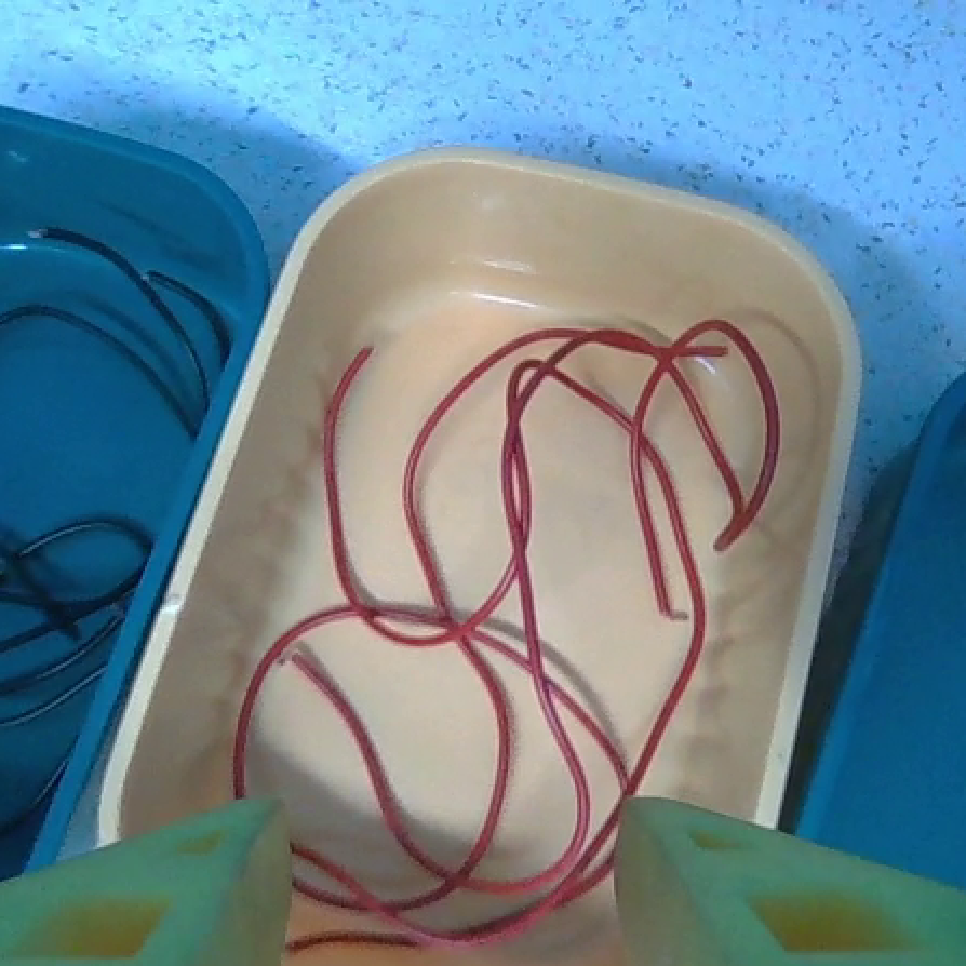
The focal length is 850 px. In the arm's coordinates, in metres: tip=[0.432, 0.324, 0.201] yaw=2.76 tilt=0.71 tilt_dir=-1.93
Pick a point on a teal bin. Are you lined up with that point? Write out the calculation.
Teal bin: at (7, 303)
Spot straight below the gripper: (463, 780)
Gap right in the picture ≈ -0.168 m
Gap up in the picture ≈ 0.171 m
Picture right, in the arm's axes = (cos(yaw), sin(yaw)) = (cos(2.76), sin(2.76)) = (-0.928, 0.372)
Picture up, in the arm's axes = (-sin(yaw), cos(yaw)) = (-0.372, -0.928)
Move = gap right × picture right + gap up × picture up = -0.168 × (-0.928, 0.372) + 0.171 × (-0.372, -0.928) = (0.092, -0.221) m
Target = tip + move = (0.432, 0.324) + (0.092, -0.221) = (0.524, 0.103) m
Distance to move = √(0.092² + (-0.221)²) = 0.239 m
Lined up (within 0.02 m)? 0.239 ≥ 0.02, so no
